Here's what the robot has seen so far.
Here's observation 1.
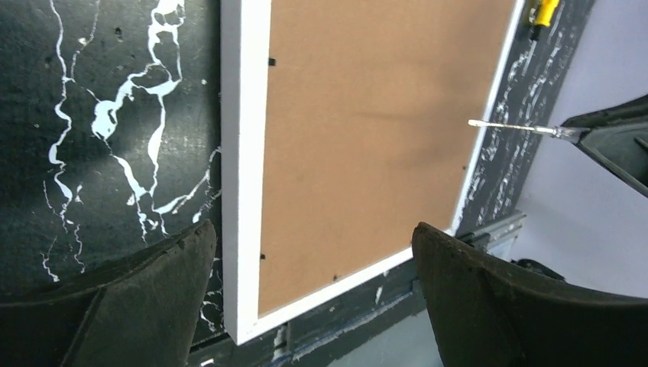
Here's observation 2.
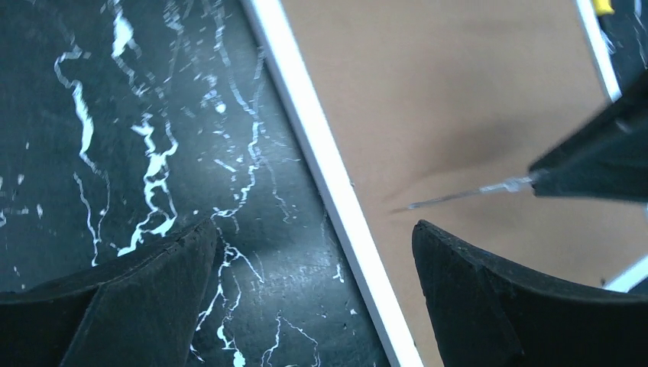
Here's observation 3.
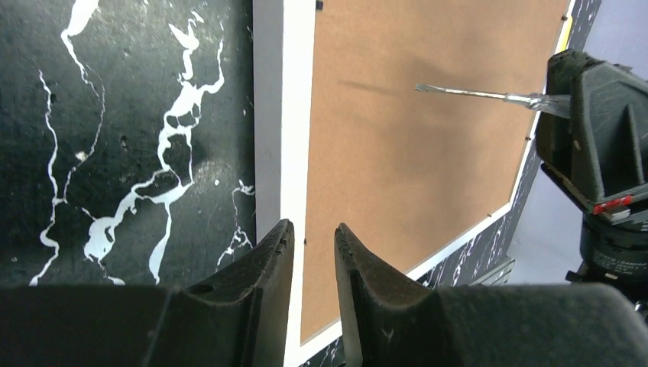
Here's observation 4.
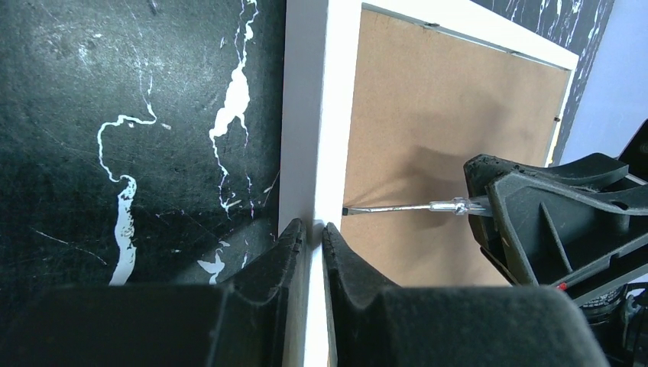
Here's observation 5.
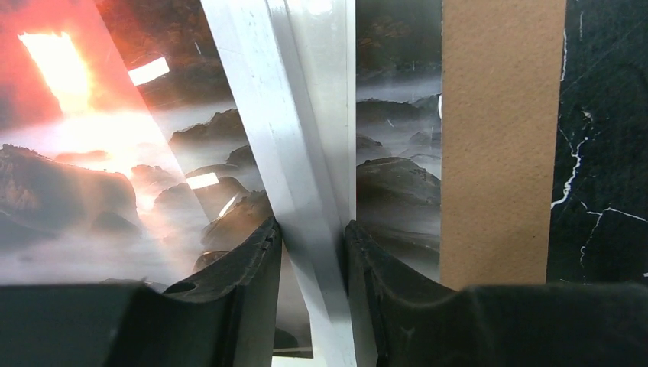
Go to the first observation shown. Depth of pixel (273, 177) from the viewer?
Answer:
Around 23.2 centimeters.
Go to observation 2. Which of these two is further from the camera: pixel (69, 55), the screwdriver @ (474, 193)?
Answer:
The screwdriver @ (474, 193).
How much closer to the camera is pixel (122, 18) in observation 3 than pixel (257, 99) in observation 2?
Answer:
14.0 centimeters.
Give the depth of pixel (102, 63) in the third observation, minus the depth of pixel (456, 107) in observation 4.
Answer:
-10.8 centimeters.
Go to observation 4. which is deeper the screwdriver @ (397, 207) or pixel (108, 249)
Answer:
The screwdriver @ (397, 207).
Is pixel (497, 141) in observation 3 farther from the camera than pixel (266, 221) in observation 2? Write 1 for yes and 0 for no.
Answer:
1
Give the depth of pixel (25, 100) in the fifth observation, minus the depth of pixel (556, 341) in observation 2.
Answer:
8.0 centimeters.
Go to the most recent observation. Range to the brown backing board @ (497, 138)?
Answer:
Around 12.7 centimeters.
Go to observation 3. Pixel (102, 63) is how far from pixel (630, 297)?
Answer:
Around 38.8 centimeters.
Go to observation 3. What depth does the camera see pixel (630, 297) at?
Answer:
Around 26.4 centimeters.
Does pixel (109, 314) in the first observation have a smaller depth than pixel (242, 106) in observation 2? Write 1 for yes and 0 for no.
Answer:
1
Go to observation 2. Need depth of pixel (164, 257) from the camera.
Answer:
Around 10.1 centimeters.
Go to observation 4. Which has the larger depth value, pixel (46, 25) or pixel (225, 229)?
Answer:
Pixel (225, 229).
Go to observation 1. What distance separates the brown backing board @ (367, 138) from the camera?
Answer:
Around 28.2 centimeters.
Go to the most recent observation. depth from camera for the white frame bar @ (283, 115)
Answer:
Around 11.7 centimeters.
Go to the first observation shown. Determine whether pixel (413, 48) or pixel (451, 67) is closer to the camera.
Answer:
Pixel (413, 48).
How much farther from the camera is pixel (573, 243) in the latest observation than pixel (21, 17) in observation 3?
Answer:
4.0 centimeters.
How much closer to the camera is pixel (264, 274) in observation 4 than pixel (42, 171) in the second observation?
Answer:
13.5 centimeters.
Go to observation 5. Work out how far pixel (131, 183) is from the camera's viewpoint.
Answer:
Around 15.3 centimeters.
